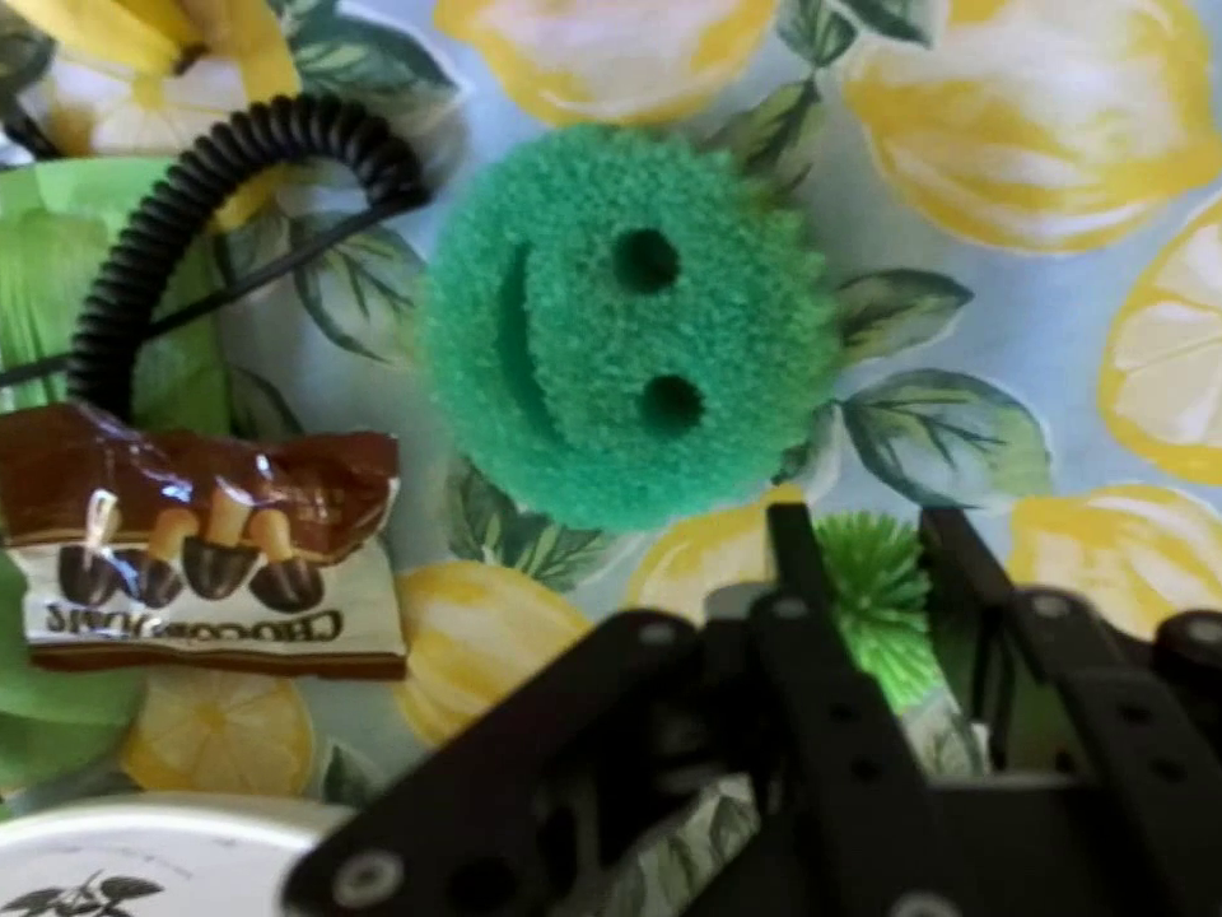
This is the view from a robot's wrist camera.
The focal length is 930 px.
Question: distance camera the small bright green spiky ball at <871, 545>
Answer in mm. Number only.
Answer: 165

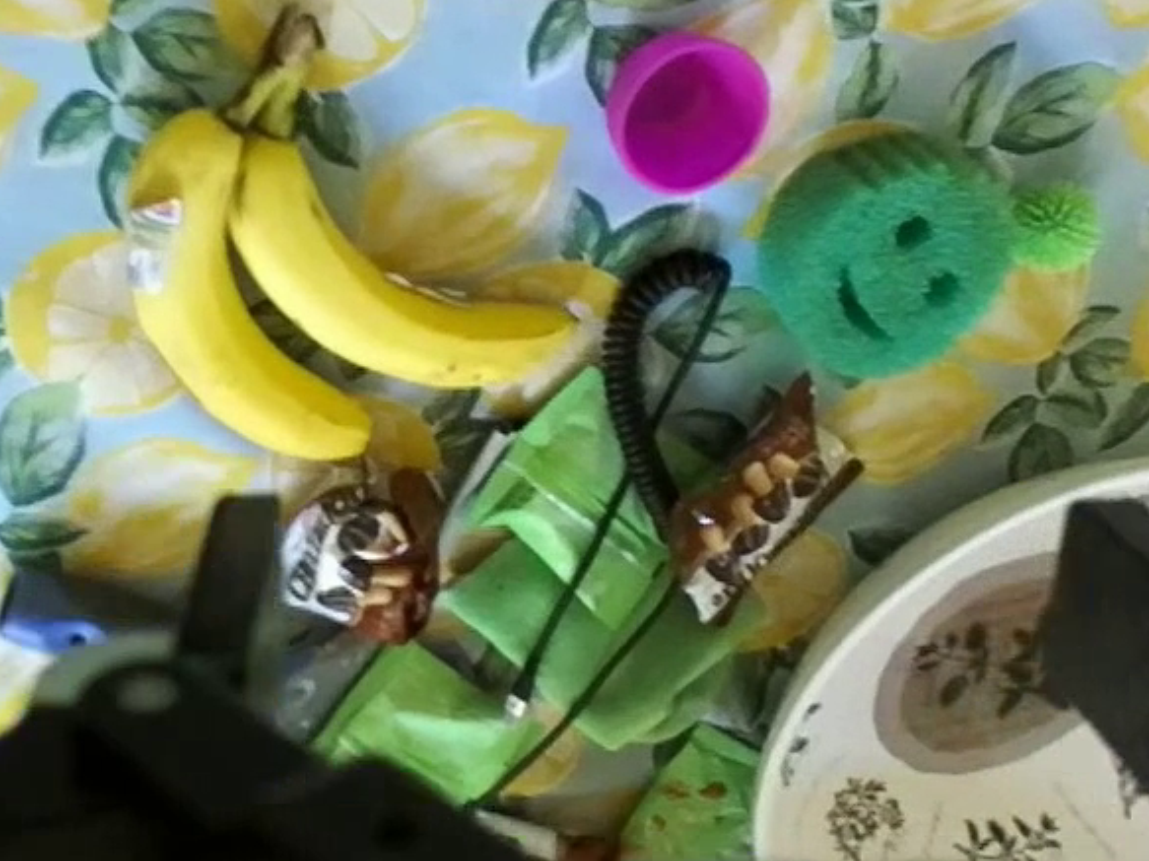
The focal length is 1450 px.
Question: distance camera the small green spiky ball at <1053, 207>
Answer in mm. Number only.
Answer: 604

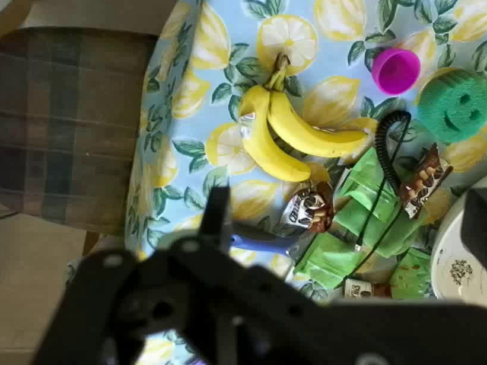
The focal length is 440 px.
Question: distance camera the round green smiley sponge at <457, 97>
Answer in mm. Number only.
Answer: 571

